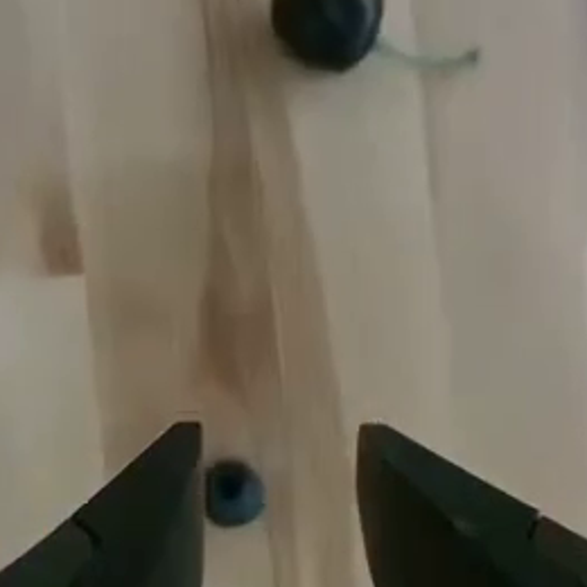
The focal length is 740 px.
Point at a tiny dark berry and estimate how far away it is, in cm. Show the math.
Position in the image: (233, 493)
Endpoints: (235, 459), (235, 527)
Size in pixels = 527 - 459 = 68 px
Actual size ≈ 1.6 cm
Depth = focal length · actual size / size in pixels = 740 · 1.6 / 68 = 17.4 cm
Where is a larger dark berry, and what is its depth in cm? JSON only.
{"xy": [326, 16], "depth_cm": 16.2}
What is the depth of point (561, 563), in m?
0.067
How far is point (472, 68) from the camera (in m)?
0.190
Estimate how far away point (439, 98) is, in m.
0.187
